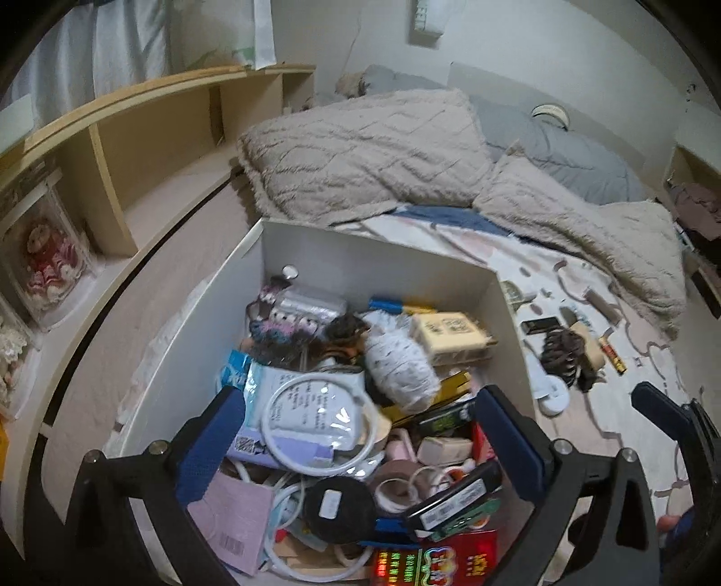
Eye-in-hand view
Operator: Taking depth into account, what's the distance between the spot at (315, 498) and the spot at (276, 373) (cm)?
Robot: About 10.5 centimetres
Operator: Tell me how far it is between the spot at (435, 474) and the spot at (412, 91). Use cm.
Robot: About 82.6 centimetres
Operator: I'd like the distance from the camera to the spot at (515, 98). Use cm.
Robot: About 75.4 centimetres
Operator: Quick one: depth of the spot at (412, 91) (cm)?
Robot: About 57.4 centimetres
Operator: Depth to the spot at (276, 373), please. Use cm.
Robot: About 21.4 centimetres
